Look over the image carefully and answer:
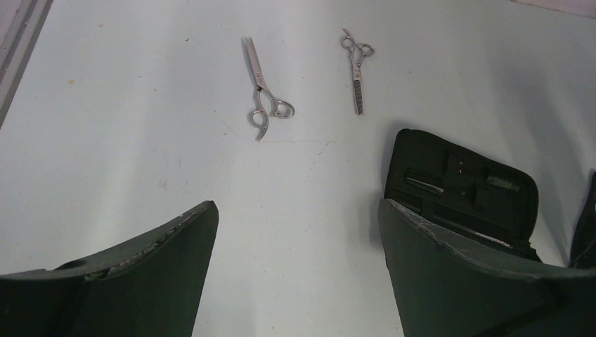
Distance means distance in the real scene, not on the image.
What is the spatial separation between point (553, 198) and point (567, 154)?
105 mm

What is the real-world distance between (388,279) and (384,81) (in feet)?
0.97

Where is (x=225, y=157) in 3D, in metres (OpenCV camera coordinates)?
(-0.090, -0.014, 0.365)

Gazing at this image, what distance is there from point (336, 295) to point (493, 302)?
0.29 metres

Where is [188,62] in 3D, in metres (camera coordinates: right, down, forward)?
(-0.151, -0.144, 0.406)

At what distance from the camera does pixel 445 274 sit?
0.08 meters

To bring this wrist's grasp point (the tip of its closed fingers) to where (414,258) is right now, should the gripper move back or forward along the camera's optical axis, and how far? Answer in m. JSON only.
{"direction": "back", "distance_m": 0.047}

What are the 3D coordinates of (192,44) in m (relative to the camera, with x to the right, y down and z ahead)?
(-0.150, -0.173, 0.419)

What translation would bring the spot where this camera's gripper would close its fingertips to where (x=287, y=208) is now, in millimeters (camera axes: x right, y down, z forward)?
(-14, 27, 208)

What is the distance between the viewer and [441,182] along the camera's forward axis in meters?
0.41

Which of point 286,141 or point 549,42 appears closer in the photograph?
point 286,141

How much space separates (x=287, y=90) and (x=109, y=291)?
385 millimetres

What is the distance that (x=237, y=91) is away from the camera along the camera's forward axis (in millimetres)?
405

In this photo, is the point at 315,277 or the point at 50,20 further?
the point at 50,20

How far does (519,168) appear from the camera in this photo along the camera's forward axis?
46.7 centimetres

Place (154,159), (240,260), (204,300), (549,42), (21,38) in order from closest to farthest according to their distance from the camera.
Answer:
(204,300) → (240,260) → (154,159) → (21,38) → (549,42)

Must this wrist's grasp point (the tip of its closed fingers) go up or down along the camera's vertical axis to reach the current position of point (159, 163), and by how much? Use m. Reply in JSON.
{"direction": "up", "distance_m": 0.025}

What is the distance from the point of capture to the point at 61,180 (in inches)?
12.35

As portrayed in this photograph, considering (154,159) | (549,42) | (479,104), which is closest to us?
(154,159)

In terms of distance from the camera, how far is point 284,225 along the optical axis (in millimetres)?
349

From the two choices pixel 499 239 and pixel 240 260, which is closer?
pixel 240 260

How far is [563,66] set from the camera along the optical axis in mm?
604

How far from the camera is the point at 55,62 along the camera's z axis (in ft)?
1.19

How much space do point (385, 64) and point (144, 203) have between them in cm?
40.6

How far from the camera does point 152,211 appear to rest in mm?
322

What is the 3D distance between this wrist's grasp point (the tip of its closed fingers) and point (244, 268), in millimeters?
201

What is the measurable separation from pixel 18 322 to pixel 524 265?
0.327 ft
